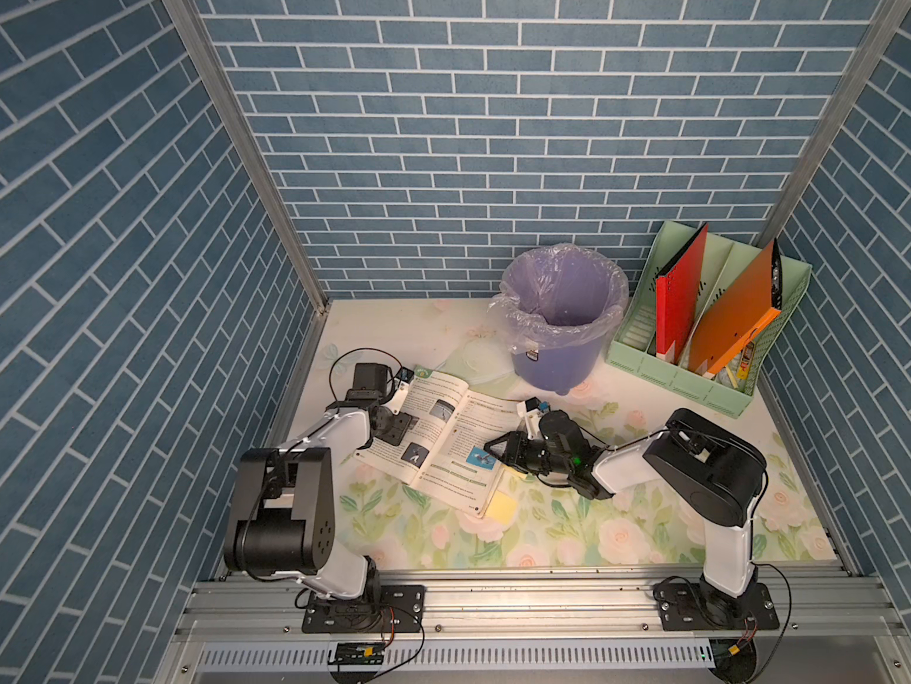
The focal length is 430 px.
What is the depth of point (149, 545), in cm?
67.1
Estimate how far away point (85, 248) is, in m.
0.569
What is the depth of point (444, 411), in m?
0.972
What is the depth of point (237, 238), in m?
0.899
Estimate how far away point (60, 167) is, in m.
0.535
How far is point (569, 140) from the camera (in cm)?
91.3
